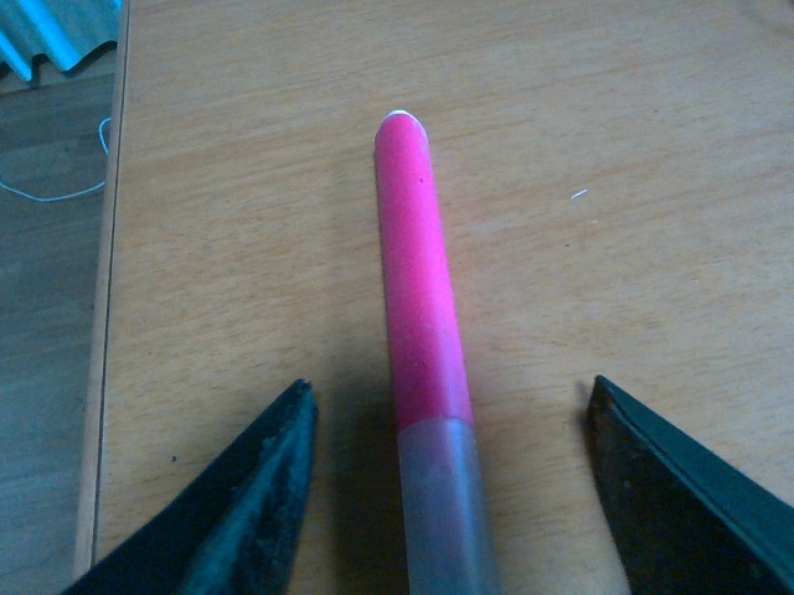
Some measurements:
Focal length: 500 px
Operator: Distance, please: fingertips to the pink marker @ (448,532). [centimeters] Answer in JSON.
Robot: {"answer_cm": 2.5}
